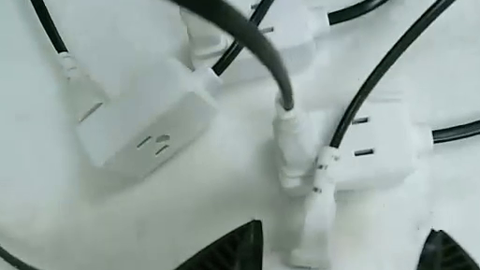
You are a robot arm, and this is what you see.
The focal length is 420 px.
Question: If the image were mirrored left-to-right, which side would the white plug at 136,131 be on relative to the small plug at 312,254, left or right?
A: left
B: right
Answer: B: right

Question: To widen the gap between the white plug at 136,131 and the small plug at 312,254 by nudging only the small plug at 312,254, which side of the small plug at 312,254 do you touch, right or left, in the camera's view?
A: left
B: right
Answer: A: left

